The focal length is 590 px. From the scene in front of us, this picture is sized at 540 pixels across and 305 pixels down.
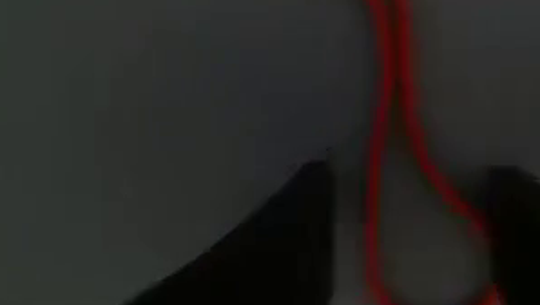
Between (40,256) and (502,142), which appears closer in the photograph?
(502,142)

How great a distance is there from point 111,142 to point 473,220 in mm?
67

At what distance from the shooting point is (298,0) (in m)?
0.097

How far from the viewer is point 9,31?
106 mm

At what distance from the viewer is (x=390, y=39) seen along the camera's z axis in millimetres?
96

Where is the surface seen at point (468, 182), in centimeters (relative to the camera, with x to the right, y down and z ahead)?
(3.6, 0.6, 10.5)

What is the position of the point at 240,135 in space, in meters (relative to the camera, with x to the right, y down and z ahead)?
(-0.005, -0.003, 0.108)

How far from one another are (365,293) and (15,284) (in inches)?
2.65

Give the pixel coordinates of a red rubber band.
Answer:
(383, 31)

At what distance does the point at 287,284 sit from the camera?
0.070 metres

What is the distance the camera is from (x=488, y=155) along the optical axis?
10.3 centimetres

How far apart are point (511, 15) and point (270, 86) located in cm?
4.3

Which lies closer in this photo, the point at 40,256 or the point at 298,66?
the point at 298,66

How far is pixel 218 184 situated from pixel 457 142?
4.4 centimetres

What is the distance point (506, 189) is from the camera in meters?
0.093

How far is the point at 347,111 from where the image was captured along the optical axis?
0.103 m

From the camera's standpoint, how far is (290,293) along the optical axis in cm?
7.1
